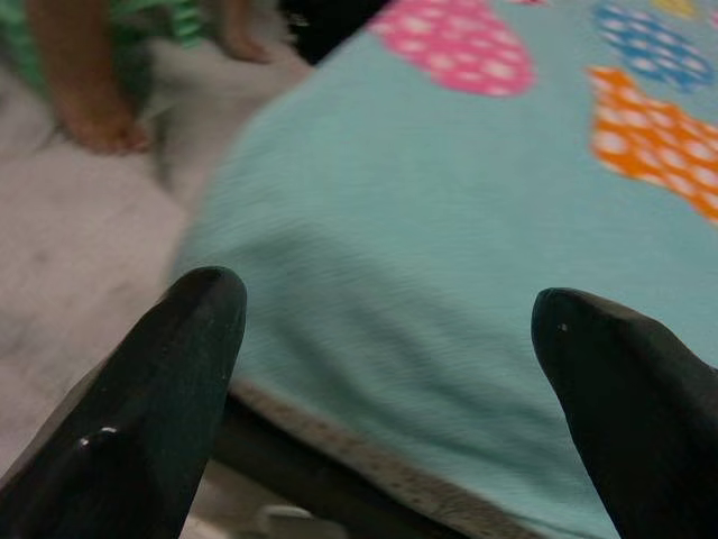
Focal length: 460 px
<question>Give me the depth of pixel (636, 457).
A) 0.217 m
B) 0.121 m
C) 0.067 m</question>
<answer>C</answer>
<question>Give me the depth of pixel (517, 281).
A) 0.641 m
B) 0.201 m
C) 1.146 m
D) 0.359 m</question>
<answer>B</answer>
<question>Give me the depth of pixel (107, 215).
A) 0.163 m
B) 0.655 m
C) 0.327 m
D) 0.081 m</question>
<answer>B</answer>
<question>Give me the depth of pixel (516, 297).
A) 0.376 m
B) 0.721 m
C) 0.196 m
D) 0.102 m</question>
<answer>C</answer>
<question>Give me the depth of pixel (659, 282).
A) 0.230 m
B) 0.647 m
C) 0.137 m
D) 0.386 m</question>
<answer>A</answer>
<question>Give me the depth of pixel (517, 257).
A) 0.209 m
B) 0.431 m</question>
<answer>A</answer>
